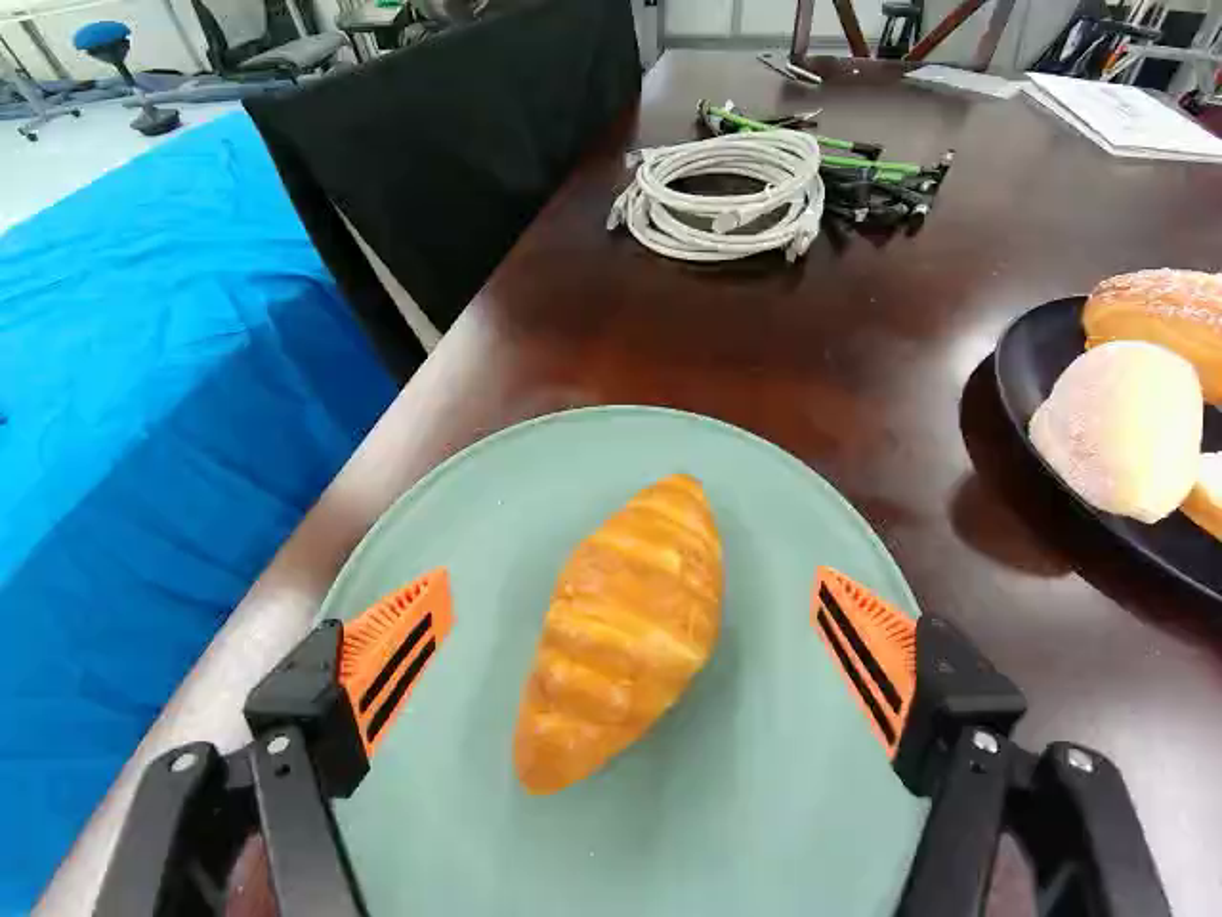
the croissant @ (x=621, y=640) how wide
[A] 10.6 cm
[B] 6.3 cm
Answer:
[B] 6.3 cm
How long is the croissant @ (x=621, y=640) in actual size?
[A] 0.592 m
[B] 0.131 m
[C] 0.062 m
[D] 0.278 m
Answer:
[B] 0.131 m
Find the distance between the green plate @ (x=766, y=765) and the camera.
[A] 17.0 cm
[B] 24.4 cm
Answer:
[A] 17.0 cm
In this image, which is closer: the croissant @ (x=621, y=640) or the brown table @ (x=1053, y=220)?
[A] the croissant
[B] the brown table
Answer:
[A] the croissant
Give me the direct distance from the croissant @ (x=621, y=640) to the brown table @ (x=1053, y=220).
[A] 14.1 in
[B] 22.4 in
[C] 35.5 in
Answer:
[B] 22.4 in
